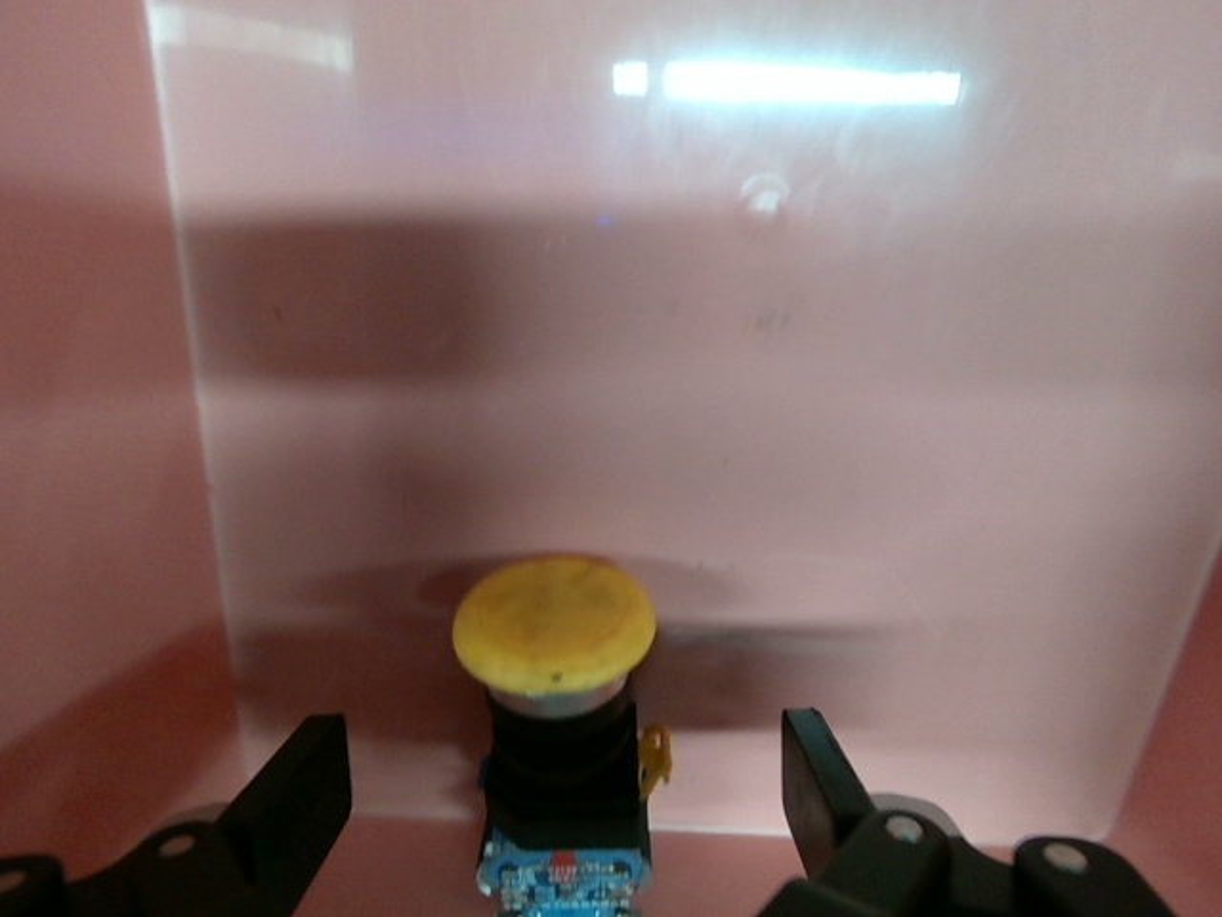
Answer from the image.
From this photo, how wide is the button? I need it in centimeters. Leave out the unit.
3.9
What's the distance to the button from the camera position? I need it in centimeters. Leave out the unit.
13.2
